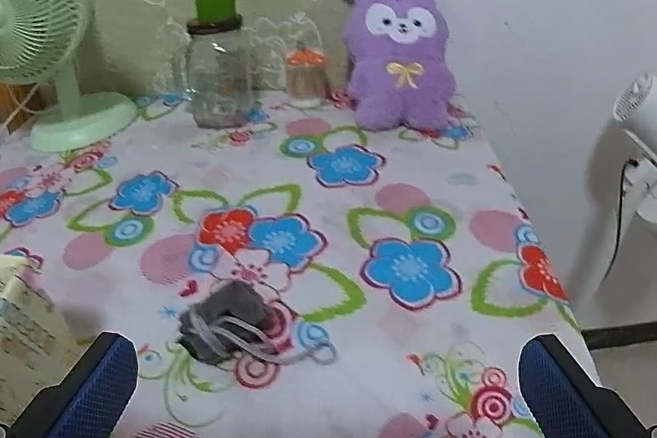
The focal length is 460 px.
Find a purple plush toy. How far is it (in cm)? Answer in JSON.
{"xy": [402, 56], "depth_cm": 54.3}
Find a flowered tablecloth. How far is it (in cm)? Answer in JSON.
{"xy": [406, 173], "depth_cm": 48.5}
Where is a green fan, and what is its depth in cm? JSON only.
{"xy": [19, 22], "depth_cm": 41.4}
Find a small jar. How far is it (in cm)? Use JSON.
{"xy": [305, 71], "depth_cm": 59.7}
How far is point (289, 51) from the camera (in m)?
0.67
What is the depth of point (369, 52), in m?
0.56
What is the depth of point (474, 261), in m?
0.37
